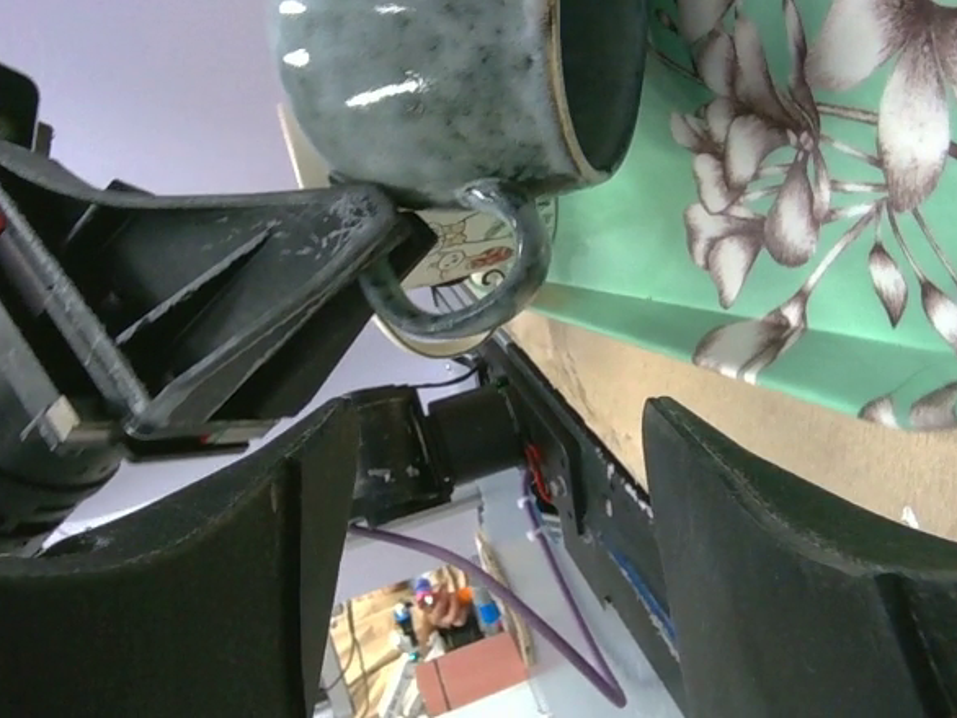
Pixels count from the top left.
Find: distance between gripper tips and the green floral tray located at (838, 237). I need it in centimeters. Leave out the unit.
8.8

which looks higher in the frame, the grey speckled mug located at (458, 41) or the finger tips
the grey speckled mug located at (458, 41)

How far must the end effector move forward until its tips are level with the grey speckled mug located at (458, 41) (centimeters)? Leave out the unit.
6.4

